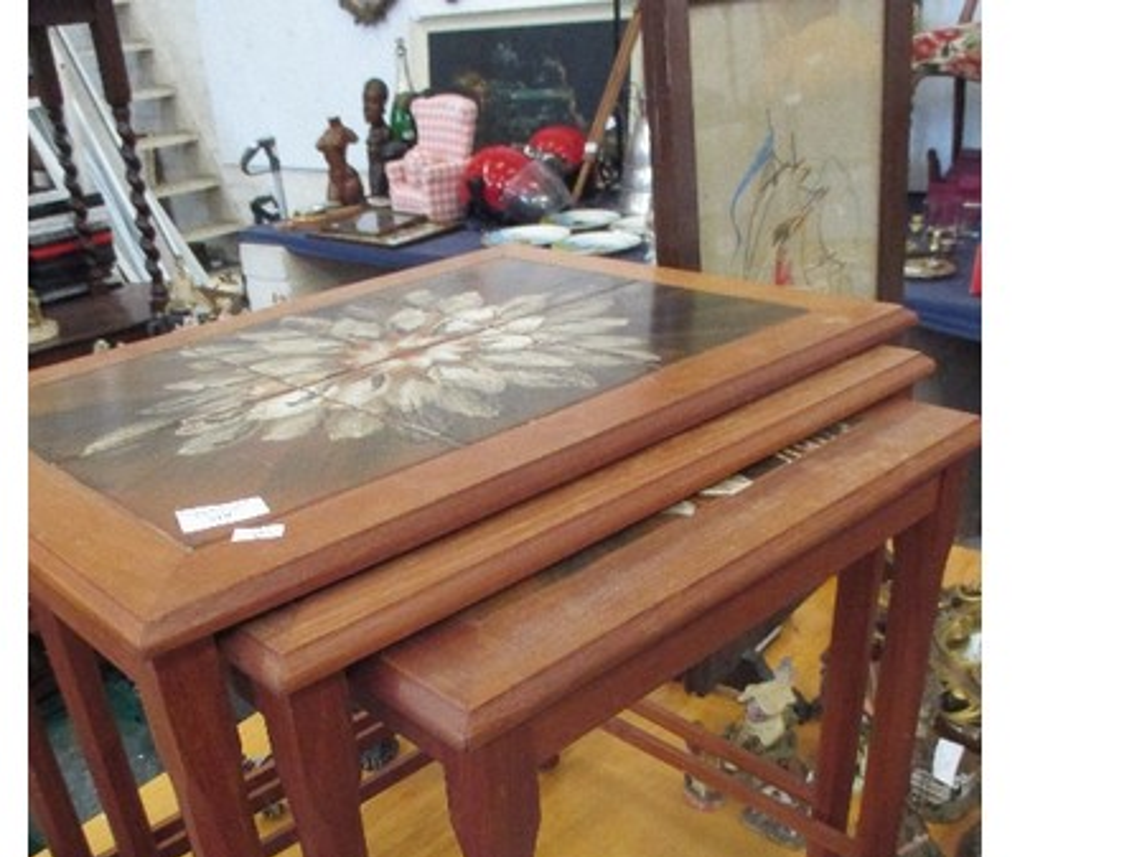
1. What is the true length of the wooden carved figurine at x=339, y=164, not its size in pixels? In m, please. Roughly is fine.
0.21 m
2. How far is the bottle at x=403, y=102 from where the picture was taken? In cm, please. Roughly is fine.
408 cm
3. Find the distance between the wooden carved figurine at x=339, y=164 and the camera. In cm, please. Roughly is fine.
400 cm
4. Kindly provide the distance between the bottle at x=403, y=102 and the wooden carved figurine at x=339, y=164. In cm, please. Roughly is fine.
24 cm
